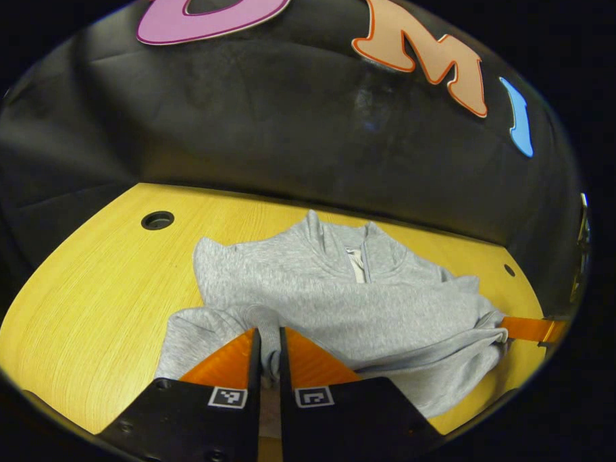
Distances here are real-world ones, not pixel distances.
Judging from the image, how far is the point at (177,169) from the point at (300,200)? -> 23.7 cm.
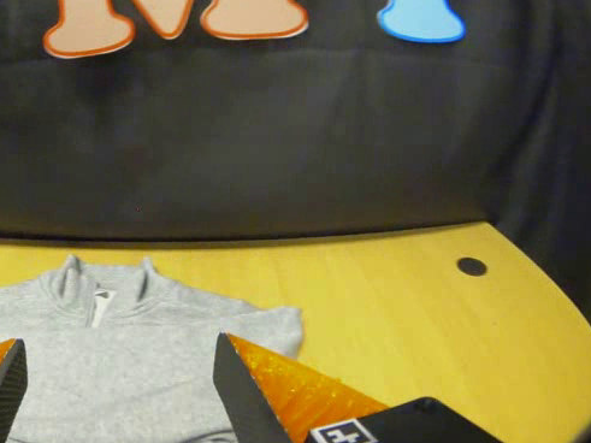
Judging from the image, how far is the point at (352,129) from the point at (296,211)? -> 15.9 cm.
